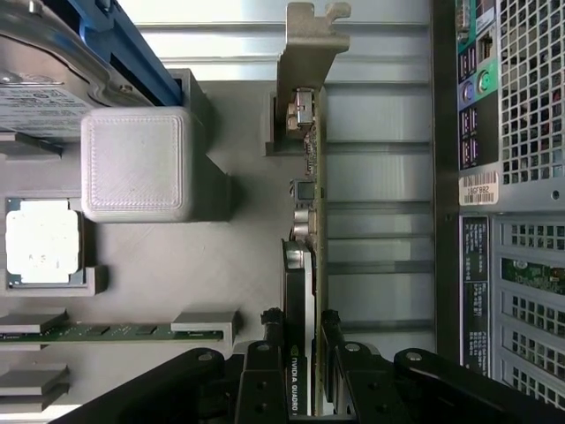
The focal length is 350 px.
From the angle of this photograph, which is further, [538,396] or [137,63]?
[538,396]

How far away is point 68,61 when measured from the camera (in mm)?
104

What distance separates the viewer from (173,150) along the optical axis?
3.31 inches

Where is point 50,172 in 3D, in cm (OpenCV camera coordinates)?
(-14.9, -2.8, 22.2)

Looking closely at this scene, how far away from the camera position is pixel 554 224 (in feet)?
0.545

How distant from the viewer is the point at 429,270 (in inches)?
9.14

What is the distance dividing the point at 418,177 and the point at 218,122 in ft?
0.450

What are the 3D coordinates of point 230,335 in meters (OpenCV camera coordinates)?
(-0.030, 0.069, 0.202)

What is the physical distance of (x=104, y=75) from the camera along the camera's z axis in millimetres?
119

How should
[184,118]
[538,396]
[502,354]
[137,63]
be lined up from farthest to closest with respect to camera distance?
1. [502,354]
2. [538,396]
3. [137,63]
4. [184,118]

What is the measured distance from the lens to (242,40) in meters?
0.231

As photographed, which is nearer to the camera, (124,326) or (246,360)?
(246,360)

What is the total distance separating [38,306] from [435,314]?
0.253m

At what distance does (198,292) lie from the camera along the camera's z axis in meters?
0.227

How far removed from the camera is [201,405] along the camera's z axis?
0.094 metres

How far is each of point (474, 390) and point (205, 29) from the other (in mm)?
244

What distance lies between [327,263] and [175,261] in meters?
0.100

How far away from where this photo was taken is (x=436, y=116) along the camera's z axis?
215 mm

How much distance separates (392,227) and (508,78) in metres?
0.105

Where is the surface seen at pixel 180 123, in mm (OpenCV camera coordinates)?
(-25, -23, 85)

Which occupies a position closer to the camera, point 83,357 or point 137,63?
point 137,63

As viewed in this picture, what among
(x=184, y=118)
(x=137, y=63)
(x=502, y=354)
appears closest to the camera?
(x=184, y=118)

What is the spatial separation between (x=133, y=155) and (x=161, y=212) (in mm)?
15
